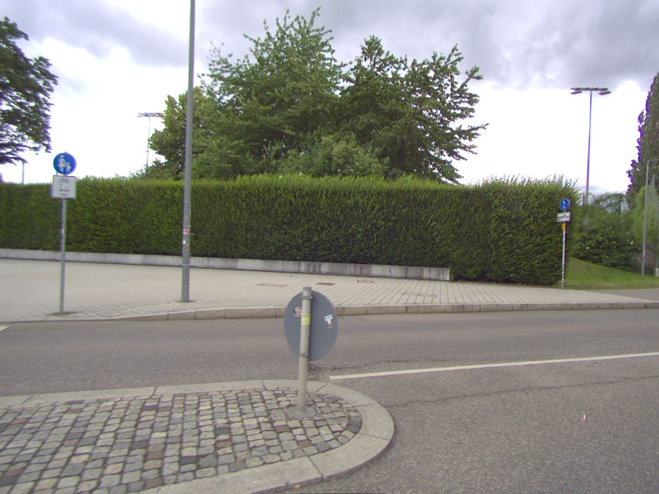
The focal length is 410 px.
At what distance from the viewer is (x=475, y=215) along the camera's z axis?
15792 millimetres

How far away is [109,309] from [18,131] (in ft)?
80.6

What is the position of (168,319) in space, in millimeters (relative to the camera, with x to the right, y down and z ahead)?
(-3009, 1311, 7674)

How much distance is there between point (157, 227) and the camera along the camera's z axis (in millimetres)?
19315

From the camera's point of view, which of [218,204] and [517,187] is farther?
[218,204]

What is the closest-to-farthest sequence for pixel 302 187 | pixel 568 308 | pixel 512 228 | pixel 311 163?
pixel 568 308 < pixel 512 228 < pixel 302 187 < pixel 311 163

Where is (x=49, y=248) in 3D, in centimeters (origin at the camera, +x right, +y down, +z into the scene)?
(-1406, 5, 2075)

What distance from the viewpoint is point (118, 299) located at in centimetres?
914

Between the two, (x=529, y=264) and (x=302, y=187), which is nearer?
(x=529, y=264)

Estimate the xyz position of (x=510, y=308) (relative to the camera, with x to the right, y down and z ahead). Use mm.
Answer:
(4570, 1487, 10073)

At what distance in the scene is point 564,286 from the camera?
14.7m

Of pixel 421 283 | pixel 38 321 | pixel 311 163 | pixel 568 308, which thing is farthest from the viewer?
pixel 311 163

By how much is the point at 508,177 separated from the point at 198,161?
1672cm

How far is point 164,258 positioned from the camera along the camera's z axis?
19048mm

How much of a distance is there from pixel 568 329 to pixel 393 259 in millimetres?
9403

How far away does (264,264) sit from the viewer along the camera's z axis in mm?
17795

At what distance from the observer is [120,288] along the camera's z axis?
34.4 ft

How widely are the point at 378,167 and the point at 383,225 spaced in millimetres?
3288

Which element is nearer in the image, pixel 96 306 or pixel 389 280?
pixel 96 306

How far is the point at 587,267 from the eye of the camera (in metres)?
27.9

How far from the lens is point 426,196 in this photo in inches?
639

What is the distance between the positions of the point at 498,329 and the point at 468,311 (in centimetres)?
214

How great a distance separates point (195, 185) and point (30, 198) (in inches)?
364
